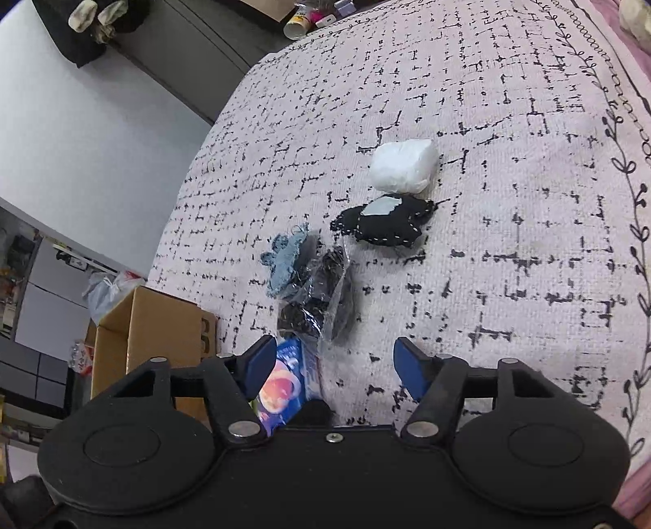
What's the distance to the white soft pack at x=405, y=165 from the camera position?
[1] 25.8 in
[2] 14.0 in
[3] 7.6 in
3
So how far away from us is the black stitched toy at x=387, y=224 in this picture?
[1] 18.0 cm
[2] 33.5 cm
1
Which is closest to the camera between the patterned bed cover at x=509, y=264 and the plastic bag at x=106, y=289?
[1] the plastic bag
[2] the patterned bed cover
2
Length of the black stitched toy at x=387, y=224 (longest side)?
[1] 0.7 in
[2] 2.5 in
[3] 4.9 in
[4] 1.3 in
2
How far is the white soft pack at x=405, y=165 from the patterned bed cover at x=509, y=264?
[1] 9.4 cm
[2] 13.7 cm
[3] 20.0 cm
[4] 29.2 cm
1
